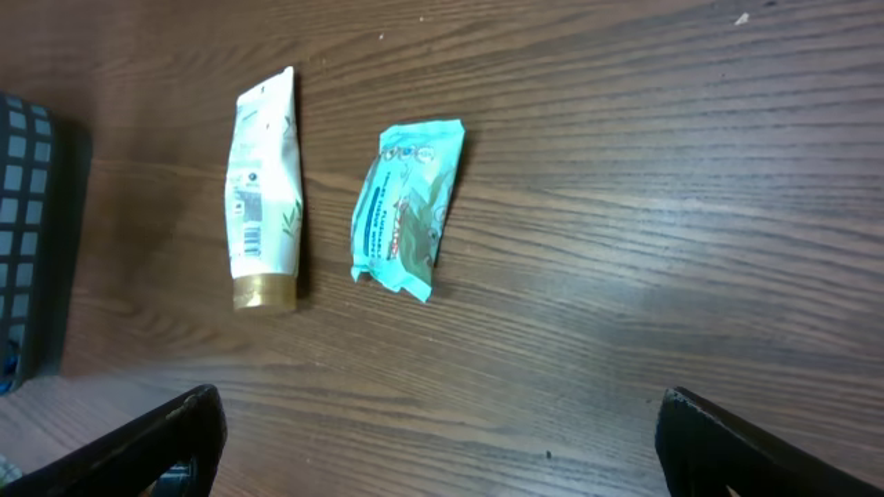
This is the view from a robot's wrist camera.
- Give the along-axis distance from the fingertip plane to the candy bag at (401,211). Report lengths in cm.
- 20.8 cm.
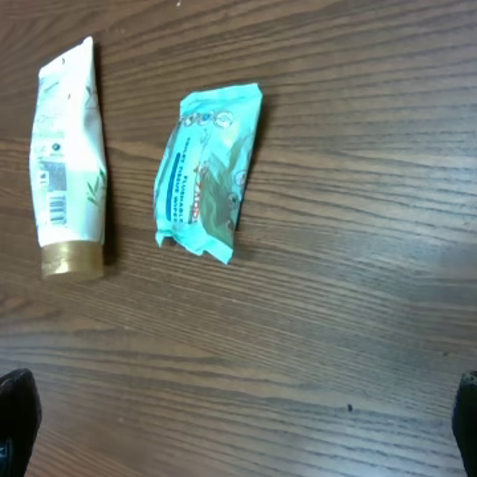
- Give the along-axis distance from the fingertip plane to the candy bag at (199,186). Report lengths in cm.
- 20.6 cm.
